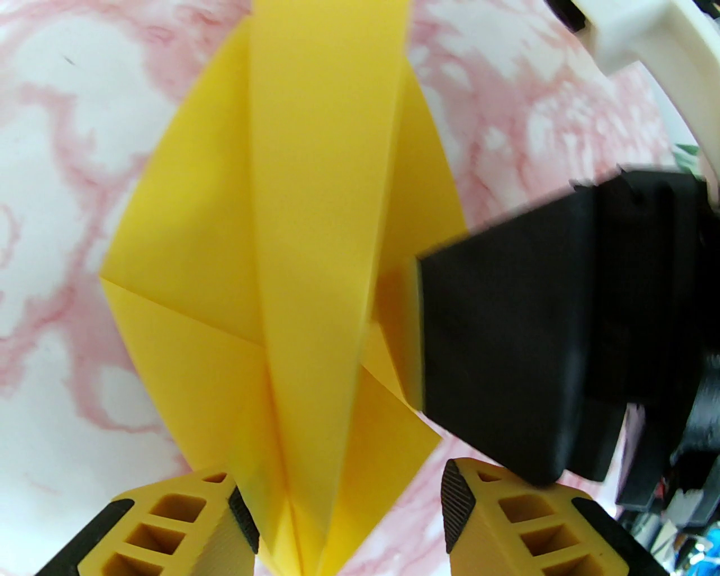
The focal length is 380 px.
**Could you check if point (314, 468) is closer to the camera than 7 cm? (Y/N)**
N

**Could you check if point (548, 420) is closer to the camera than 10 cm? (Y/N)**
Y

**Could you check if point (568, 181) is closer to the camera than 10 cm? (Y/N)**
N

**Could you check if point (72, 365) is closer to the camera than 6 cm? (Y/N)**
N

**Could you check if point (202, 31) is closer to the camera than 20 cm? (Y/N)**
Y

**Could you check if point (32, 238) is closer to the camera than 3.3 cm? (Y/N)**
N

